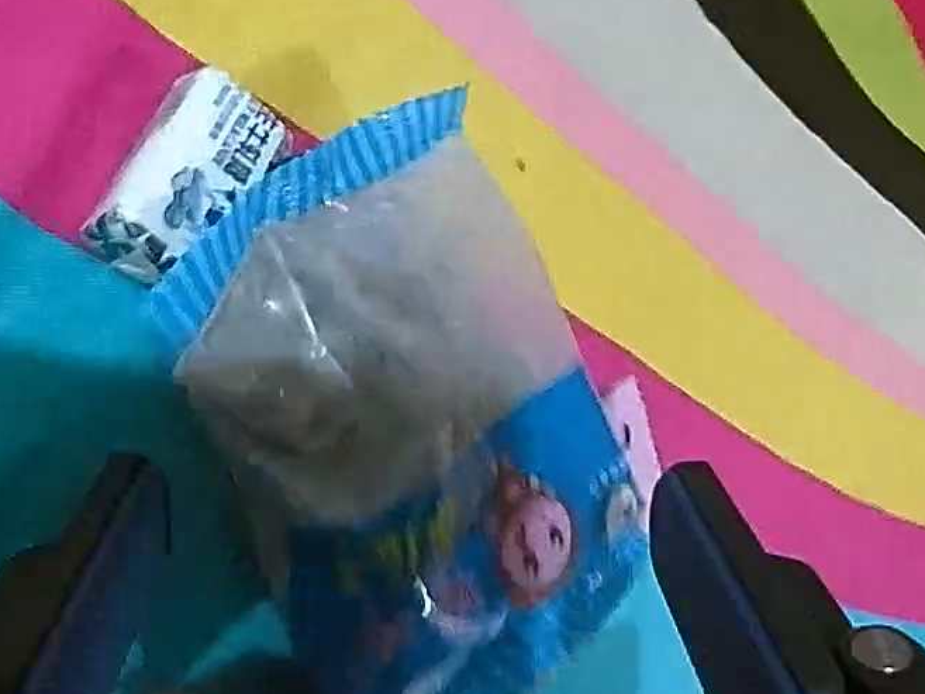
The white packet seen at (197,173) — how wide is it in reality in inches? Format: JSON Answer: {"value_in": 0.6}
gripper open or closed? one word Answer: open
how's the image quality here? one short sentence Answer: The image is soft and a bit blurry, with dim, shadowed areas toward the bottom.
In the real world, how long is the white packet seen at (197,173) in inches? Format: JSON Answer: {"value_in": 1.3}
How far away does the white packet seen at (197,173) sit from the point where this was shot in inches? Format: JSON Answer: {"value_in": 4.8}
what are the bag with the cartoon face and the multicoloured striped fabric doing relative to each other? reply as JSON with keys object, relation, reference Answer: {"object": "bag with cartoon face", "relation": "on", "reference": "multicoloured striped fabric"}
